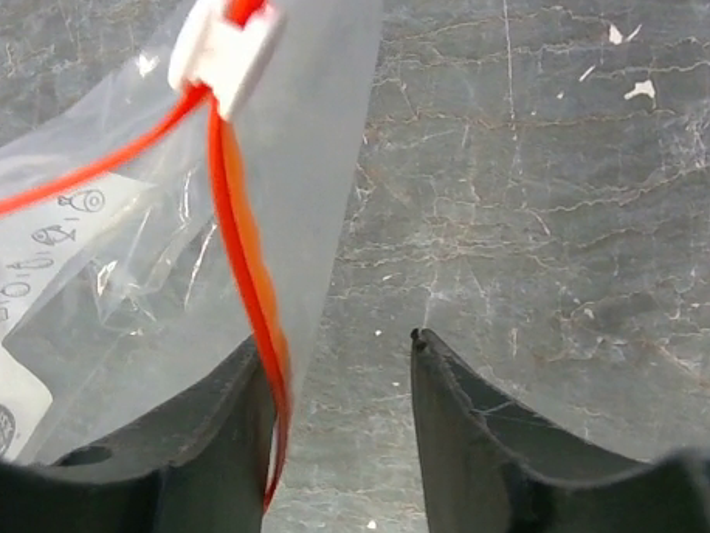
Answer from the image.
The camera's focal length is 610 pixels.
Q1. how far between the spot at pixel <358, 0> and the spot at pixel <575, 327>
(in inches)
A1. Best guess: 7 in.

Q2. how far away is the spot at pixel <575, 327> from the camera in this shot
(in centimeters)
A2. 25 cm, roughly.

